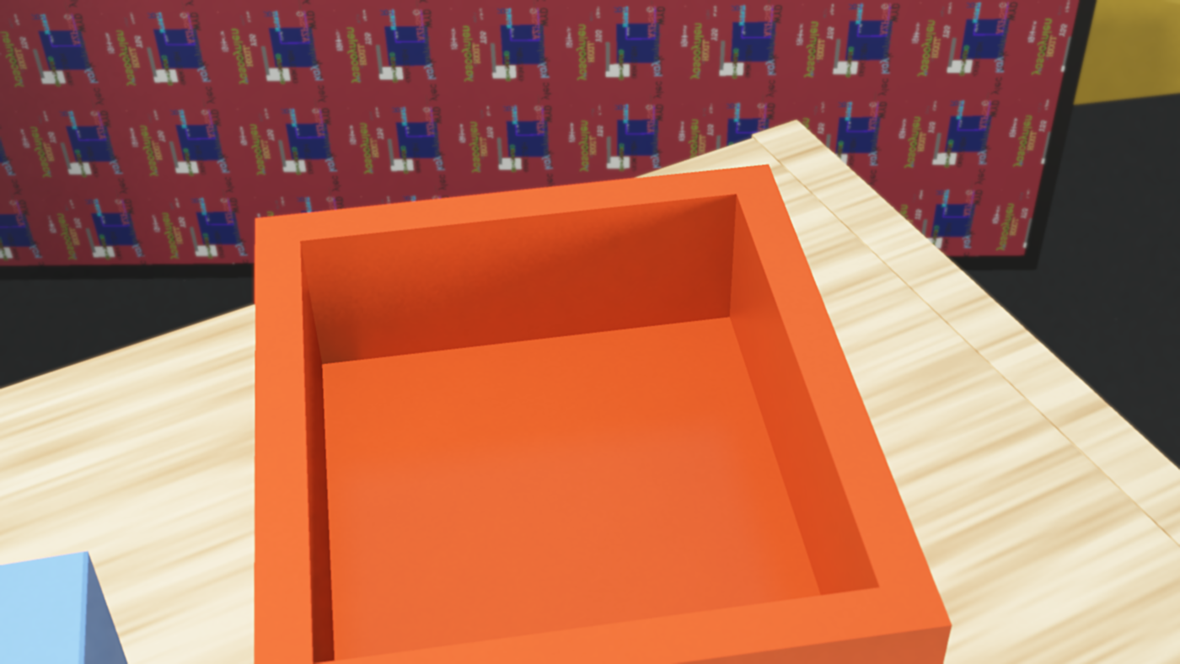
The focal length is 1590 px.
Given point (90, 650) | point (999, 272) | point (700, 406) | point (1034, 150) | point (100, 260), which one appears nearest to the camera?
point (90, 650)

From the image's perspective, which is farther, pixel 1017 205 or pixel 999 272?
pixel 999 272

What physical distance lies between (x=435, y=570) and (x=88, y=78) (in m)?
0.634

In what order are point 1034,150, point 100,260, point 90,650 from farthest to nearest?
point 100,260
point 1034,150
point 90,650

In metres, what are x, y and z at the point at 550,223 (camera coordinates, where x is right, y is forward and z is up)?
(-0.006, 0.252, 0.017)

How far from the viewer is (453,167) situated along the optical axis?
0.836 m

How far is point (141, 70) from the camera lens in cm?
79.6

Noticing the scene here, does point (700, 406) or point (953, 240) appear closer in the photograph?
point (700, 406)

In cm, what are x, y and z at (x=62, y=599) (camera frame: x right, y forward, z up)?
(-6.2, 18.6, -3.1)

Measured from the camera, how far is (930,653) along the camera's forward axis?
0.636 ft

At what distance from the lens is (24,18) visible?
2.548 feet

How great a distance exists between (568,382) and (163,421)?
0.066 m

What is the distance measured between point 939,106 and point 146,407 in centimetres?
61.5

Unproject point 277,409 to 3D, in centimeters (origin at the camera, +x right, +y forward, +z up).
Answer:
(-4.3, 22.0, -1.1)

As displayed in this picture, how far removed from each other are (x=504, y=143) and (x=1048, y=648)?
62.8 centimetres

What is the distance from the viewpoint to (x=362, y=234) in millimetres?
248

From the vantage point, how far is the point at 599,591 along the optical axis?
22.8 cm

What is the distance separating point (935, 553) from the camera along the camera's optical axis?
0.236 metres

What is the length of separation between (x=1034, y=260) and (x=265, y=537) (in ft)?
2.416

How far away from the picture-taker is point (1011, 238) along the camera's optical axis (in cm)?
86.7

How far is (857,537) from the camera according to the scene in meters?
0.203

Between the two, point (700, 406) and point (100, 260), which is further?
point (100, 260)

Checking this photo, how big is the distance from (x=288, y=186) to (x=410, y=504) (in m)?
0.627
